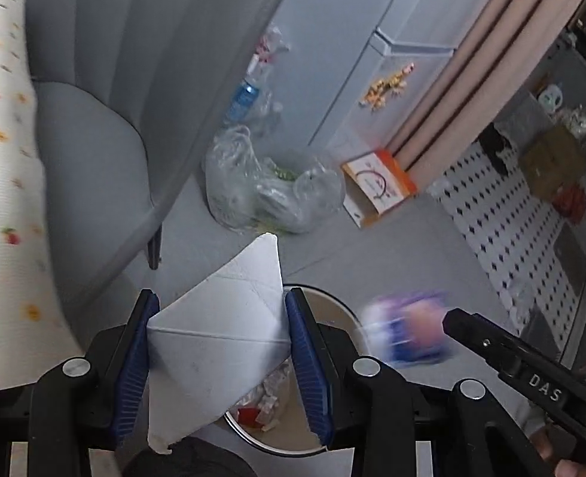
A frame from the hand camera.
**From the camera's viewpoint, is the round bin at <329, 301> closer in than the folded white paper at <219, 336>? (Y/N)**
N

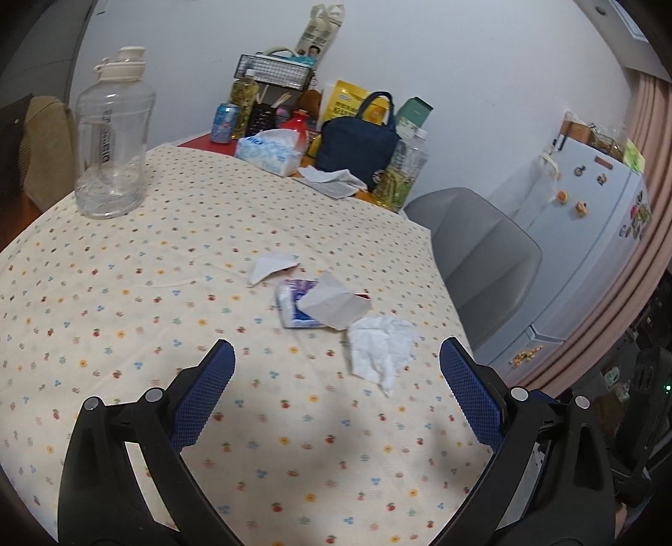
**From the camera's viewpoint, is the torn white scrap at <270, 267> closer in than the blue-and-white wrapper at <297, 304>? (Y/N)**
N

